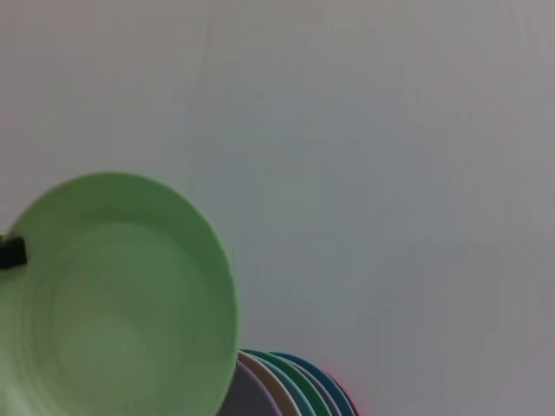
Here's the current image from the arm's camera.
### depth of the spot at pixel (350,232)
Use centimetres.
60.4

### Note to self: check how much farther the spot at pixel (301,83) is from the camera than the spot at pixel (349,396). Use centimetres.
14.3

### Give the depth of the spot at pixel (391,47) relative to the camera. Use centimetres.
64.4

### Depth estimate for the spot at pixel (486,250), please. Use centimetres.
53.5

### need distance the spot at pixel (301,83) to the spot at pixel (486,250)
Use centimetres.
31.7

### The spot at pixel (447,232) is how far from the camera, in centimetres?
55.7

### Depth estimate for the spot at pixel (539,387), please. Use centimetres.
48.3

